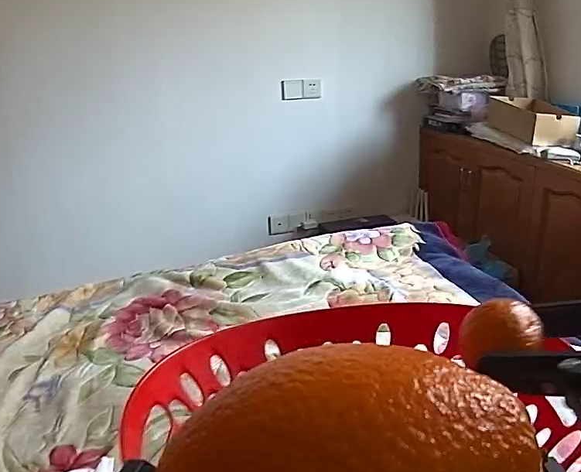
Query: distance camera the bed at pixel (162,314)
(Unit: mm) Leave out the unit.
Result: 1058
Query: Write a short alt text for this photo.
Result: Orange fruit and a red basket are seen up close in a room with a floral bedspread and a wooden cabinet.
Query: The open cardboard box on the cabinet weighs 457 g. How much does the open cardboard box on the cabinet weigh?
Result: 457 g
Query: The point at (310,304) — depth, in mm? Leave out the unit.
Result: 1086
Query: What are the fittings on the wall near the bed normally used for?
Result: Plugging in or switching electrical devices
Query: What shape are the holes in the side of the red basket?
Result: The holes are oval.
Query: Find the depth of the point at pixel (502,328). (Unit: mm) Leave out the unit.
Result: 193
